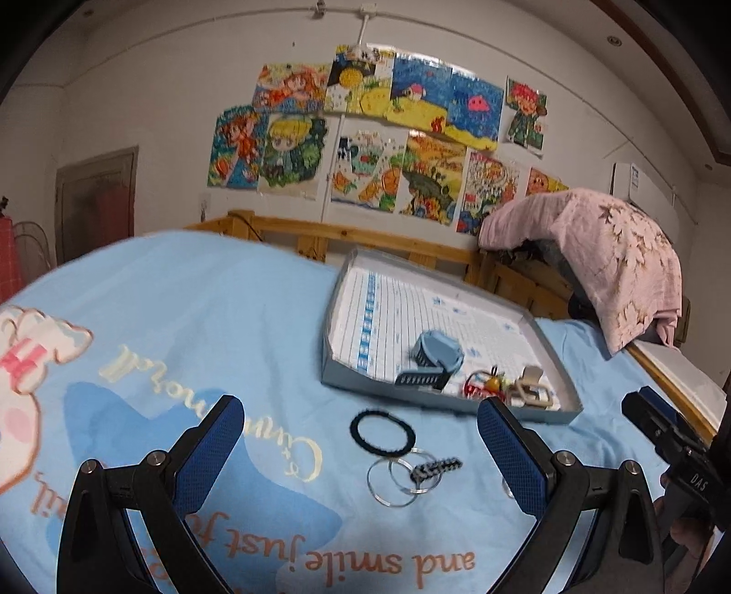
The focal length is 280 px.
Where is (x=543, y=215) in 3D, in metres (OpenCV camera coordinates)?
(0.517, -0.293, 0.644)

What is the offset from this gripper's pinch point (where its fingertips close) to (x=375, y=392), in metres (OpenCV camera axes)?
(0.012, 0.033, 0.123)

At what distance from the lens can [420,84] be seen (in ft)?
2.741

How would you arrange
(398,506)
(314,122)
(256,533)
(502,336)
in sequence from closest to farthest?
(256,533) < (398,506) < (502,336) < (314,122)

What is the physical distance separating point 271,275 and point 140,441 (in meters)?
0.237

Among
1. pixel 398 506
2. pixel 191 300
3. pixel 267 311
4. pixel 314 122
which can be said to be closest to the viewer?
pixel 398 506

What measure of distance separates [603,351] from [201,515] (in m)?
0.642

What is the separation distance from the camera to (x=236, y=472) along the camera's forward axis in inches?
6.14

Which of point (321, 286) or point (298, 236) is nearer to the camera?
point (321, 286)

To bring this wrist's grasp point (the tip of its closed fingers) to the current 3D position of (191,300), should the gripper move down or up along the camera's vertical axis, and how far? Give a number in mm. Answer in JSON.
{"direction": "up", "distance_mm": 52}

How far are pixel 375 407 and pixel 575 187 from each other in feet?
4.889

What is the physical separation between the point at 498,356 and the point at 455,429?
0.161 m

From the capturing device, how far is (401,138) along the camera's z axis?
3.104 ft

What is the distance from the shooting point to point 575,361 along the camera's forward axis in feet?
1.269

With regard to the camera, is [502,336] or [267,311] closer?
[267,311]

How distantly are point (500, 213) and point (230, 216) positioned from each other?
104.1 centimetres

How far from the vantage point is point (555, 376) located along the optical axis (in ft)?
1.166

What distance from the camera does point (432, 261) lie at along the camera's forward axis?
3.667ft

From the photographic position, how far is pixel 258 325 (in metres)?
0.266

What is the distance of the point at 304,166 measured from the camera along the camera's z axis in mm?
989

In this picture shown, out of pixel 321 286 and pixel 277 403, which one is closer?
pixel 277 403

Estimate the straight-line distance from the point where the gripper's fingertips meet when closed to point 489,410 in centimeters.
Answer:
6.0

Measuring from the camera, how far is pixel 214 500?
131mm

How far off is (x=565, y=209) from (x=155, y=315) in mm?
834

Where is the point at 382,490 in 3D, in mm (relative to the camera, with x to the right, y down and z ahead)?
(15, 130, 184)

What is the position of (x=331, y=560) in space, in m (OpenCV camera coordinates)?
(-0.019, 0.150, 0.126)

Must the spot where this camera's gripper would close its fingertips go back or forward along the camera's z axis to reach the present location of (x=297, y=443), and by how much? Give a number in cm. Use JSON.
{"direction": "forward", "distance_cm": 6.8}
